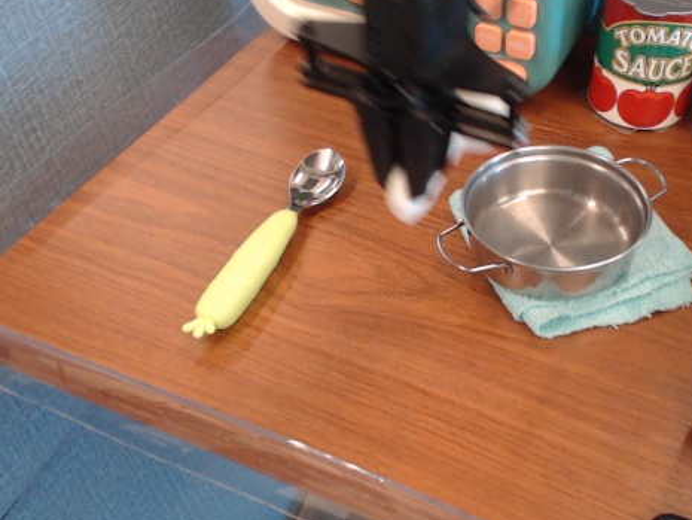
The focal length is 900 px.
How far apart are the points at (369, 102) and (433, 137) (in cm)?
3.0
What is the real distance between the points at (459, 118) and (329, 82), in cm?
6.1
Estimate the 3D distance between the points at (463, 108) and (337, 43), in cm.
5.8
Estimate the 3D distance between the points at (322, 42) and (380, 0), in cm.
4.3
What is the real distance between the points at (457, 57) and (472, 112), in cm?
2.2
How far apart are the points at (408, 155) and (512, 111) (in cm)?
7.0
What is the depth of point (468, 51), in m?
0.363
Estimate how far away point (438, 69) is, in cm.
35.4
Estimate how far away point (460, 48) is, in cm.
36.4
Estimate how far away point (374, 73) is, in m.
0.372
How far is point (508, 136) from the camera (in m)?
0.363
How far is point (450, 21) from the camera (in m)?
0.356
